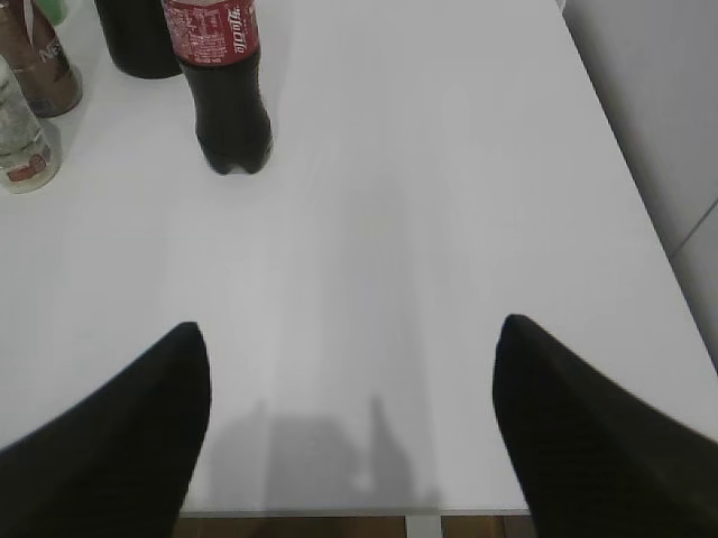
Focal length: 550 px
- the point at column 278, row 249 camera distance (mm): 424
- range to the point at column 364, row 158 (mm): 480
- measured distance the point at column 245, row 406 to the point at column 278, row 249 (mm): 123
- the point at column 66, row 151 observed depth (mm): 475
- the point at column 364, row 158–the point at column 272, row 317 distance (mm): 169
